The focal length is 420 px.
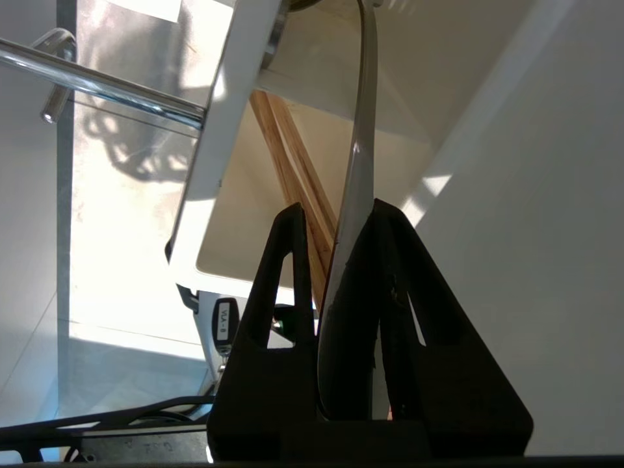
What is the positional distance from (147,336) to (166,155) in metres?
0.580

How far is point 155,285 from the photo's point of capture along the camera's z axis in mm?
1037

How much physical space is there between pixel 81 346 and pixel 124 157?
650mm

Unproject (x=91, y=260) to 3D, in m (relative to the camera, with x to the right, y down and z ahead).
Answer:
(-0.520, 0.063, 0.974)

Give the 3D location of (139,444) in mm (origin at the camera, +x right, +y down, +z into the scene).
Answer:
(-153, 186, 364)

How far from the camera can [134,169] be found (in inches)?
32.49

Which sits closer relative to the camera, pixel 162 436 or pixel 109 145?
pixel 162 436

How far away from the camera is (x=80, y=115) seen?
75.0 cm

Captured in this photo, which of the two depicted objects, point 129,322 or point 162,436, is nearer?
point 162,436

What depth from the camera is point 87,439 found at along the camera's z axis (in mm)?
363

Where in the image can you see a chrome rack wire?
(82,80)

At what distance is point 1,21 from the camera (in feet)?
1.440

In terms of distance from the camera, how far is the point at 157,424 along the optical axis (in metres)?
0.371

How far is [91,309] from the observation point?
1075 millimetres

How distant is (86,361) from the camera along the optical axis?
1205mm

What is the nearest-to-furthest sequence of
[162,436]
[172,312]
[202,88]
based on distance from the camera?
1. [162,436]
2. [202,88]
3. [172,312]

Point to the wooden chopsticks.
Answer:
[283,149]

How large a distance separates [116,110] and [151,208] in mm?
214

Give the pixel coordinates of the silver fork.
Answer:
[361,130]

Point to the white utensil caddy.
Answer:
(212, 163)

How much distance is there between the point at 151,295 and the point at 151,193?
0.318m
